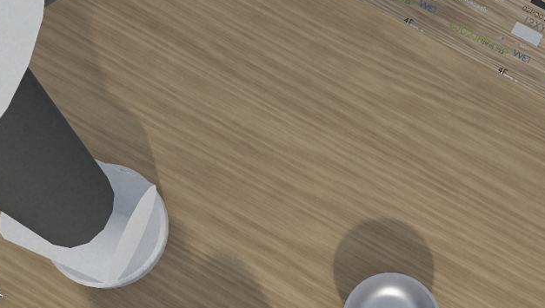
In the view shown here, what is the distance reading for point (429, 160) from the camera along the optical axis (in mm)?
837

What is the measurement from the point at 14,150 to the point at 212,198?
43.0 centimetres

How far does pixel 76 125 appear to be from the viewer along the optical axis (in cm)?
84.1

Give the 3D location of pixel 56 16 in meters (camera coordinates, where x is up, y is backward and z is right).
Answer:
(0.134, -0.861, -0.211)

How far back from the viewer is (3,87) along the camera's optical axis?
12.71 inches

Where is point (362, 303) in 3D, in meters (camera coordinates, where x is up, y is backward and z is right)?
(-0.135, -0.805, 0.081)

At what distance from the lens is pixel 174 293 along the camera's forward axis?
2.669 feet

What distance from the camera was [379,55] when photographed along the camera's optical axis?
85.5 cm

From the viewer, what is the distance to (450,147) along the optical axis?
2.753 ft

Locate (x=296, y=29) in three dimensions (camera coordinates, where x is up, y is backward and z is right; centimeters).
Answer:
(12.1, -85.9, 2.4)

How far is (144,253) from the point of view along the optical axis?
2.575 feet

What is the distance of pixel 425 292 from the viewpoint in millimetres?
791

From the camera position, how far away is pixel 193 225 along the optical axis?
2.706ft
